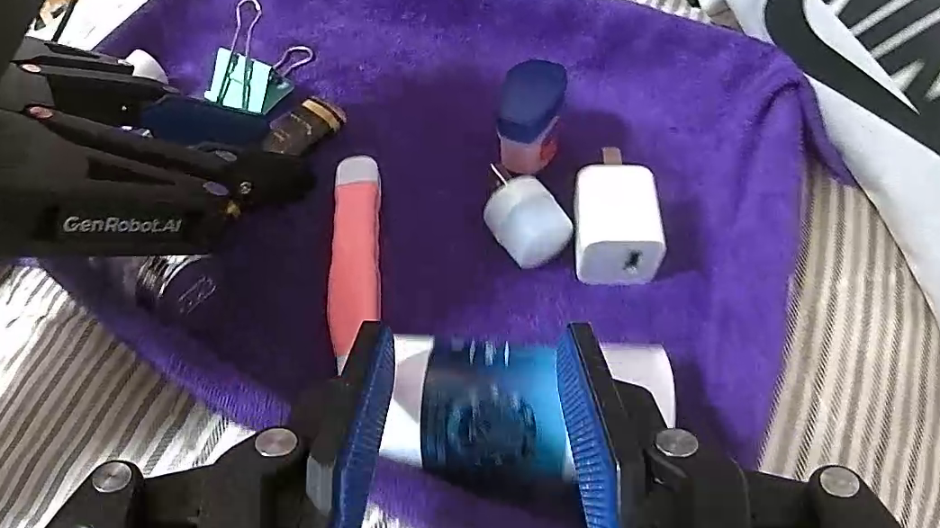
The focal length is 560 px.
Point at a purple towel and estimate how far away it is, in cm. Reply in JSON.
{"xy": [416, 46], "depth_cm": 25.9}
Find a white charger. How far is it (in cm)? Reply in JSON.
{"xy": [616, 200], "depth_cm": 16.6}
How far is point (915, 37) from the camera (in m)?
0.137
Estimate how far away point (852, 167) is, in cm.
18.5
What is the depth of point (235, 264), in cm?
19.2
